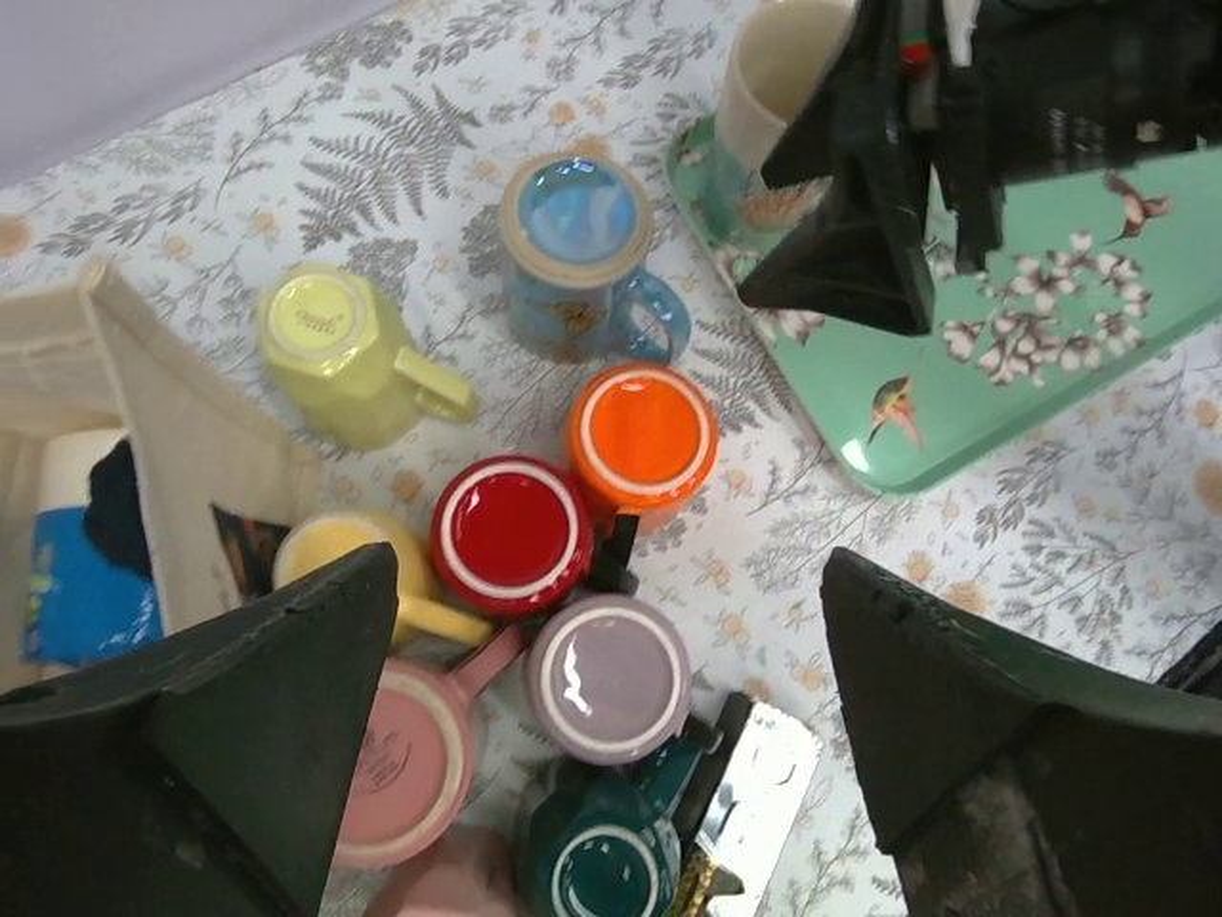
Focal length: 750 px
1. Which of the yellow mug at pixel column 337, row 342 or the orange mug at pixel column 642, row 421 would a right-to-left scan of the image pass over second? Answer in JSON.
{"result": "the yellow mug"}
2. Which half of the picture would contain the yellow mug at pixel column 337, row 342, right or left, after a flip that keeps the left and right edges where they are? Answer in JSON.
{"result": "left"}
